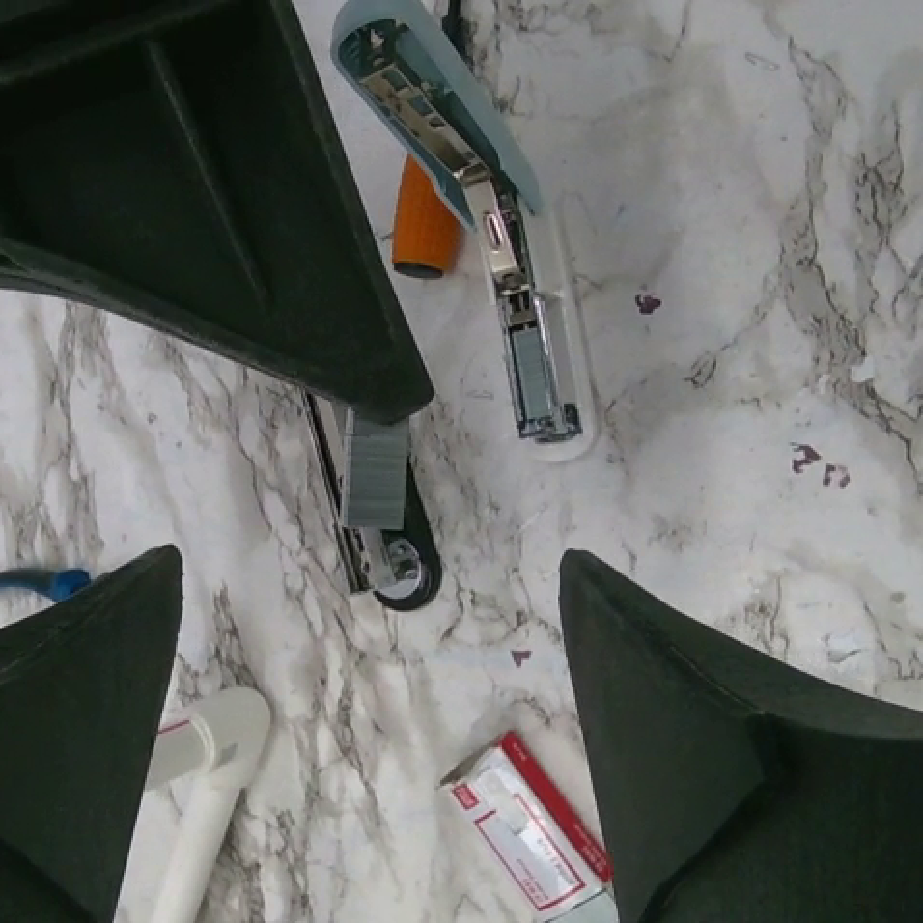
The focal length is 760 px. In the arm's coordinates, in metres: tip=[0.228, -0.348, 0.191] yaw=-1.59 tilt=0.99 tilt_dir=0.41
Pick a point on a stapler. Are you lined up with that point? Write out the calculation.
Stapler: at (394, 56)
Spot straight below the gripper: (623, 515)
Gap right in the picture ≈ -0.034 m
Gap up in the picture ≈ 0.139 m
Picture right, in the arm's axes = (cos(yaw), sin(yaw)) = (cos(-1.59), sin(-1.59)) = (-0.019, -1.000)
Picture up, in the arm's axes = (-sin(yaw), cos(yaw)) = (1.000, -0.019)
Move = gap right × picture right + gap up × picture up = -0.034 × (-0.019, -1.000) + 0.139 × (1.000, -0.019) = (0.140, 0.031) m
Goal = tip + move = (0.228, -0.348) + (0.140, 0.031) = (0.368, -0.317) m
Distance to move = √(0.140² + 0.031²) = 0.143 m
Lined up (within 0.02 m)? 0.143 ≥ 0.02, so no
